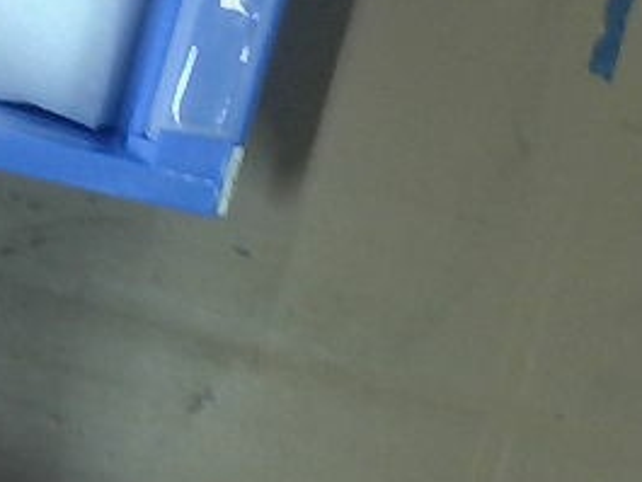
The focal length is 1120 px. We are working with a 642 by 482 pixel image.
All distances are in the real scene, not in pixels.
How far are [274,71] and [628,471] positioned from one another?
21.0 centimetres

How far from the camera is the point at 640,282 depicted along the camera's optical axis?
1.407 feet

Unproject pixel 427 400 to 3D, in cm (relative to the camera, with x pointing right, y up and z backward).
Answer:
(4.2, -6.4, -44.1)

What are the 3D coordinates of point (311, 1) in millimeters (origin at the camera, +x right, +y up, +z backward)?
(-3, 91, -432)

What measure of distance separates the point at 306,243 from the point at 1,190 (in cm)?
12.1

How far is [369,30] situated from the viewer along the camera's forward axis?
43.1 cm

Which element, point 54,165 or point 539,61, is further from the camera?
point 539,61

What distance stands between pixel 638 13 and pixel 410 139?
0.099m

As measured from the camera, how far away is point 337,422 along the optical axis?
0.445 m

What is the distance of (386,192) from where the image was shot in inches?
17.14

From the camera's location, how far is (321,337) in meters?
0.443

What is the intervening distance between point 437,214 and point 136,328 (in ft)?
0.417

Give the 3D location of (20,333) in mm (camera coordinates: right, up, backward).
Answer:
(-119, -37, -454)

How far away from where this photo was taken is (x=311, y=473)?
0.448 m

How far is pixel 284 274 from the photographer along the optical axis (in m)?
0.442

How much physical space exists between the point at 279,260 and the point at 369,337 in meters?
0.047

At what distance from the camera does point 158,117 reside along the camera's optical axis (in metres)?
0.378

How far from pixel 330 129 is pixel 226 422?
124 mm

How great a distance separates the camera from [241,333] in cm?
44.6

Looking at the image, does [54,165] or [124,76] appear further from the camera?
[124,76]

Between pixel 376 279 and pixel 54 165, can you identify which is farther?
pixel 376 279
